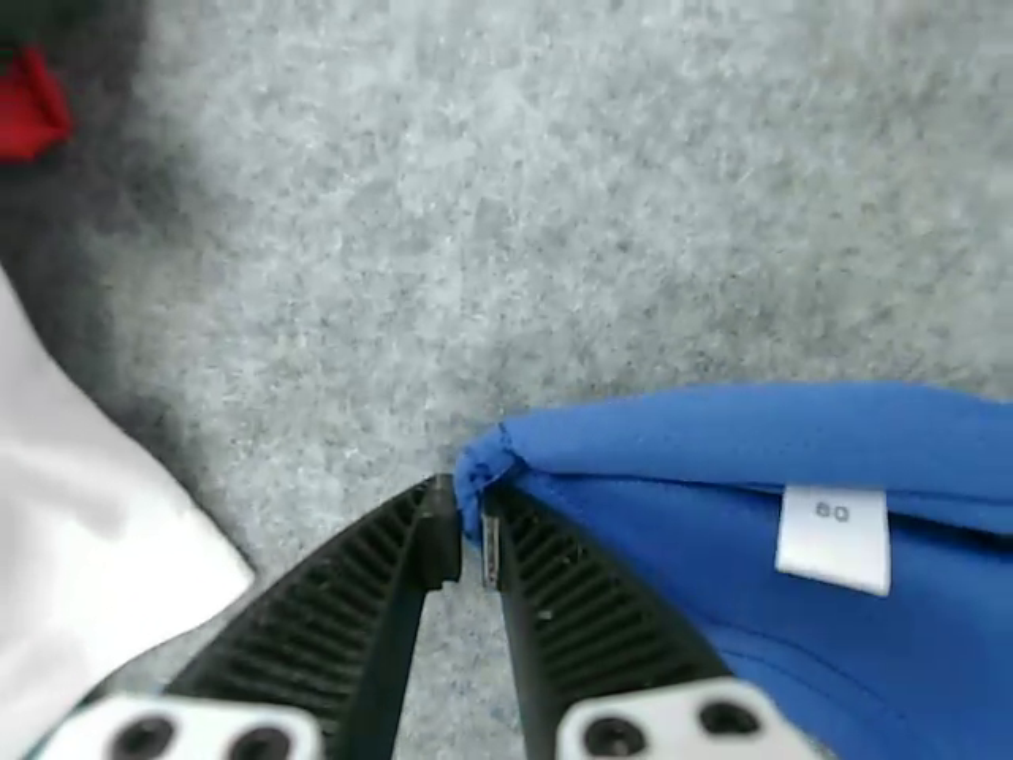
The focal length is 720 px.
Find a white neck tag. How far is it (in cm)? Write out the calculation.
Pixel: (831, 535)
Opposite edges: (831, 582), (841, 488)
Span in pixels = √((841 - 831)² + (582 - 488)²) = 95 px
Real span ≈ 1.4 cm
Distance = focal length × real span / span in pixels = 720 × 1.4 / 95 = 10.6 cm
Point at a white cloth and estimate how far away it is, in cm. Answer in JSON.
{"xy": [79, 523], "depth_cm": 12.9}
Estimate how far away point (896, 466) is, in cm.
10.7
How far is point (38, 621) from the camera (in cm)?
13.2
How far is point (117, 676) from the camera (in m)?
0.134
